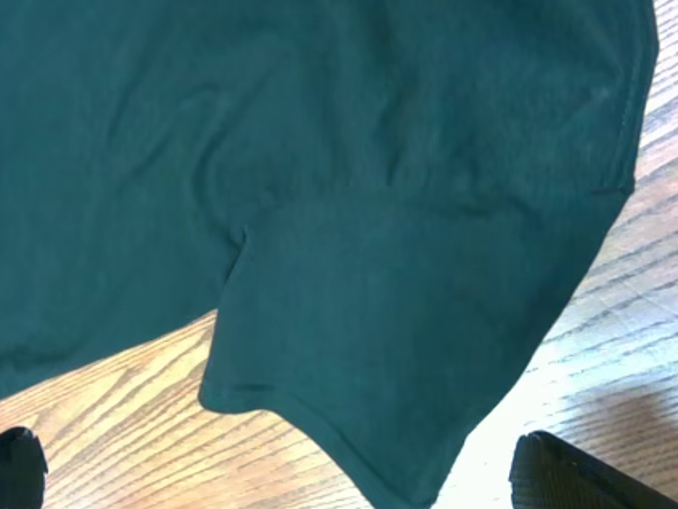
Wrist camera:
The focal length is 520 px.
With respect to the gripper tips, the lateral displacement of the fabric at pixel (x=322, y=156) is 21 millimetres to the right.
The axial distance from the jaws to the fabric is 181 millimetres.
